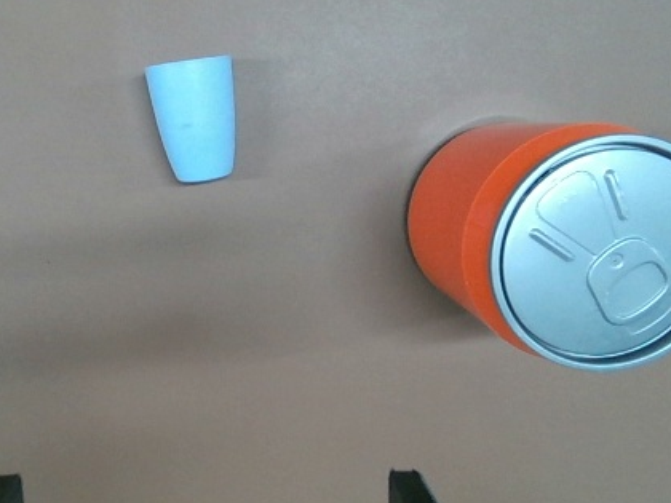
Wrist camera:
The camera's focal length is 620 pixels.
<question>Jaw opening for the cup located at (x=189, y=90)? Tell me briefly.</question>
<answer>Width-wise, the cup located at (x=189, y=90) comes in at 6.8 cm.</answer>
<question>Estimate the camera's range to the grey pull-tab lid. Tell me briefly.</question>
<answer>The grey pull-tab lid is at a depth of 41.6 cm.</answer>
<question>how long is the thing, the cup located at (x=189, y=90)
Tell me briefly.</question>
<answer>At full length, the cup located at (x=189, y=90) measures close to 10.5 cm.</answer>
